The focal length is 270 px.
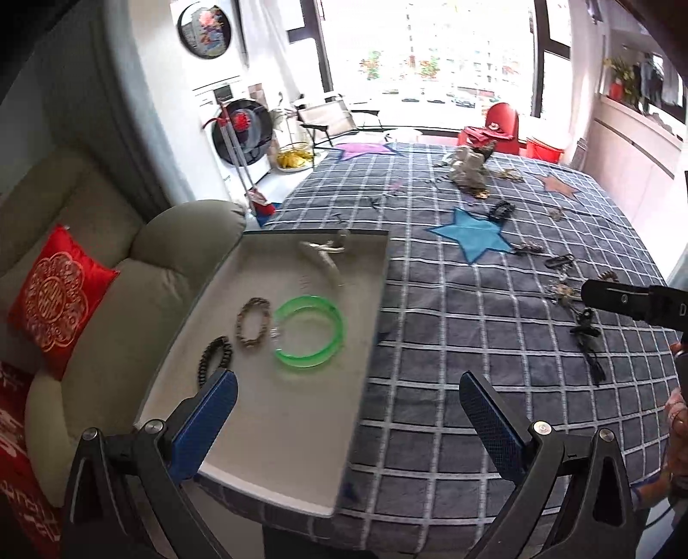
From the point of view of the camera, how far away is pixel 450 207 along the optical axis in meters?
0.382

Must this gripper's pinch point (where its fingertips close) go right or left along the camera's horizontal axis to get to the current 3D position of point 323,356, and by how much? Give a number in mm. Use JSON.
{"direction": "left", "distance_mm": 21}

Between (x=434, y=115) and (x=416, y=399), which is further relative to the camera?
(x=434, y=115)

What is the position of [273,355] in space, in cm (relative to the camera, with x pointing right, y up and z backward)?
(-7.2, -6.0, -24.8)

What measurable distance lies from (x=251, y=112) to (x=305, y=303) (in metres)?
1.775

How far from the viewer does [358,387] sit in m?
0.219

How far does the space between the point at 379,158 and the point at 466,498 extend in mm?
614

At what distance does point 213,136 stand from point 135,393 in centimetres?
145.1

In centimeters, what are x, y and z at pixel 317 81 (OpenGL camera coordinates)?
(-23.7, 173.9, -165.3)

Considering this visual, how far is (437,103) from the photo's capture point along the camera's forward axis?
1.674 m

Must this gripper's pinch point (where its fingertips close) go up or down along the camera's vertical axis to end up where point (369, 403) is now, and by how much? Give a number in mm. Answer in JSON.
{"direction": "down", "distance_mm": 57}

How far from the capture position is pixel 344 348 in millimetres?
245

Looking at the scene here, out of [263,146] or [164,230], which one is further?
[263,146]

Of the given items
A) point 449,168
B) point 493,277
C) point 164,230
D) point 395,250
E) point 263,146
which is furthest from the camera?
point 263,146

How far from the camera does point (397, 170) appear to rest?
1.599ft

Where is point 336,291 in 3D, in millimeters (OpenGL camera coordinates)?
(-11, 3, -292)

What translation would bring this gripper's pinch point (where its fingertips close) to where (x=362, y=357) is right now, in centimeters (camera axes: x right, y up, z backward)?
(1.5, -2.3, -10.6)

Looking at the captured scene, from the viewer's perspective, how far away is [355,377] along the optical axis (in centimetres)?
22.6

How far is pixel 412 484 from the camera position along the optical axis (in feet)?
0.526

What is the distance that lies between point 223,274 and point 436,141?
6.629 ft

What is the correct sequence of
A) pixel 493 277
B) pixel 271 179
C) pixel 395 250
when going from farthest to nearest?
pixel 271 179 → pixel 395 250 → pixel 493 277

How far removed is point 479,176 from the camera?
406 millimetres

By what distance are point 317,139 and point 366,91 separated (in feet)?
2.733

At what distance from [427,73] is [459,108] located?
15.64 inches

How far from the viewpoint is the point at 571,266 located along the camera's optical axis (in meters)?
0.272

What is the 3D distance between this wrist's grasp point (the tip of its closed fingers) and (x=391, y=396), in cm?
10.4
